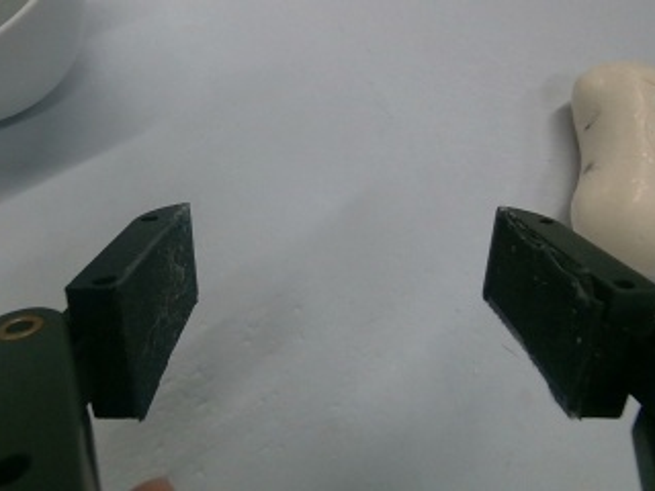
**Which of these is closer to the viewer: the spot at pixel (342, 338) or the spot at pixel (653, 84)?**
The spot at pixel (342, 338) is the nearer one.

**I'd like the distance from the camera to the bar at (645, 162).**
Roughly 16.3 cm from the viewpoint.

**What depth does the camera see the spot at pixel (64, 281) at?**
I'd say 13.7 cm.

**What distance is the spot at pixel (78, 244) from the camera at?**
It's roughly 14.2 cm from the lens.

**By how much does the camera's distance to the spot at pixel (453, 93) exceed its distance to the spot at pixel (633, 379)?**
The spot at pixel (453, 93) sits 12.6 cm further back.

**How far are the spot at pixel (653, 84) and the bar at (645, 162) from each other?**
approx 4.0 cm

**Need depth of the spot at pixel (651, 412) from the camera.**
7.1 cm from the camera.

